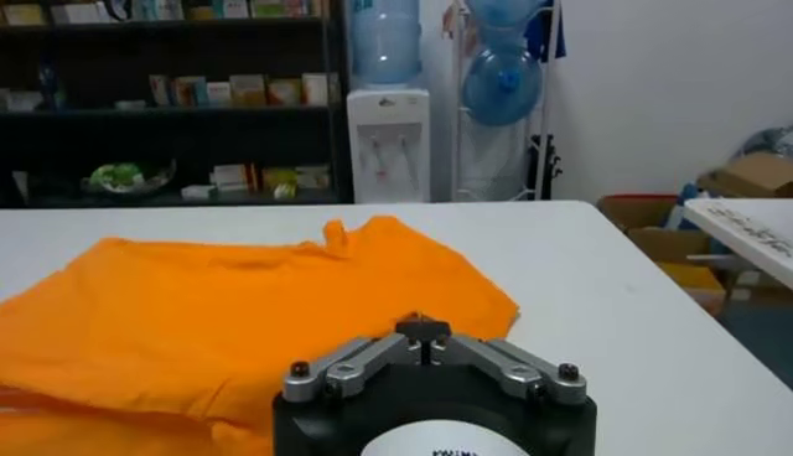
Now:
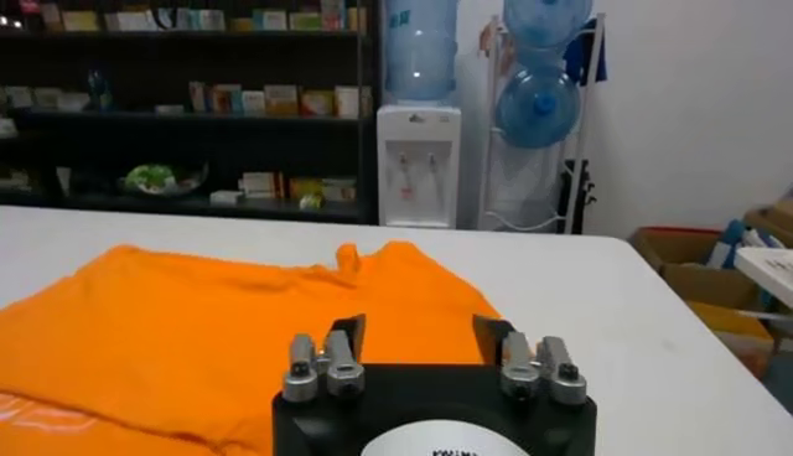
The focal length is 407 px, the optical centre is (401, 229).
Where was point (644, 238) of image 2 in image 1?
[608, 206]
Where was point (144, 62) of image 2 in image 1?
[98, 56]
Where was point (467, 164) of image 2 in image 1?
[438, 145]
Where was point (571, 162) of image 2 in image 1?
[537, 138]
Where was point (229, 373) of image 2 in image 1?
[237, 341]
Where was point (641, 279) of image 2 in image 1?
[604, 234]
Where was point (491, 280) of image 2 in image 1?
[470, 245]
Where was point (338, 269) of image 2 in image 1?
[327, 244]
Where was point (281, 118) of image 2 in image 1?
[249, 108]
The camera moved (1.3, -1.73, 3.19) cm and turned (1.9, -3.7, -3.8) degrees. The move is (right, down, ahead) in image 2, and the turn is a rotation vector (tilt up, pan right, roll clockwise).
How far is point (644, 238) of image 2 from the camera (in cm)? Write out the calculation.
Match in image 1: (608, 206)
Lens distortion: small
With the camera's turn undone = (608, 206) rotated by (-1.9, 3.7, 3.8) degrees = (643, 234)
Shift in y = 234 − 238 = -4 px, too small to triangulate
Depth ≈ 175.8 cm
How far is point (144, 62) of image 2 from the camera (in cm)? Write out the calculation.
Match in image 1: (98, 56)
Lens distortion: small
With the camera's turn undone = (98, 56) rotated by (-1.9, 3.7, 3.8) degrees = (152, 61)
Shift in x = 152 − 144 = 8 px, too small to triangulate
Depth ≈ 182.2 cm
